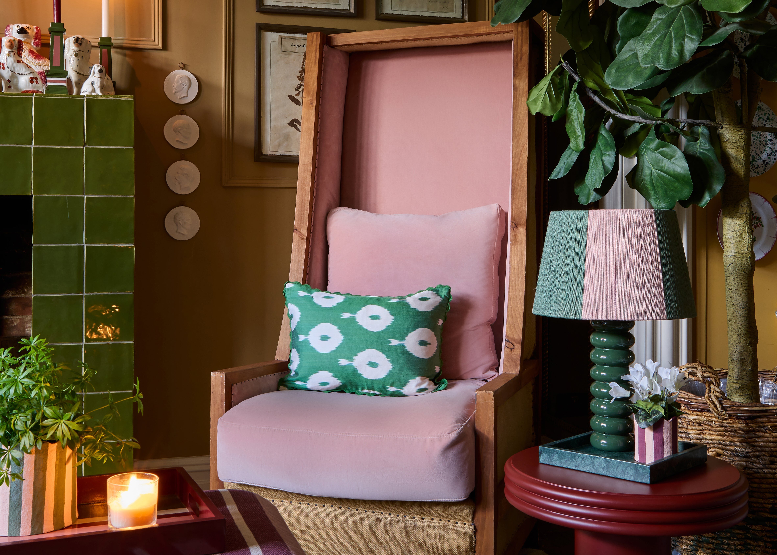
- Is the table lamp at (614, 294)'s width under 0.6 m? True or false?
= true
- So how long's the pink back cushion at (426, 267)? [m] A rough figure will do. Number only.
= 0.6
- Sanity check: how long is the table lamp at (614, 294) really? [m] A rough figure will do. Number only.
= 0.5
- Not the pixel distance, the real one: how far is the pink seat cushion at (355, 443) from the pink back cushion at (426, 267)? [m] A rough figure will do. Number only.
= 0.8
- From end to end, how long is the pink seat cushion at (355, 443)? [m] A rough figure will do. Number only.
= 0.6
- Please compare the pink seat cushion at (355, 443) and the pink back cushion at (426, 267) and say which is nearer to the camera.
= pink seat cushion
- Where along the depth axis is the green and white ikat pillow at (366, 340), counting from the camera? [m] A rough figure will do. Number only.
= 2.5
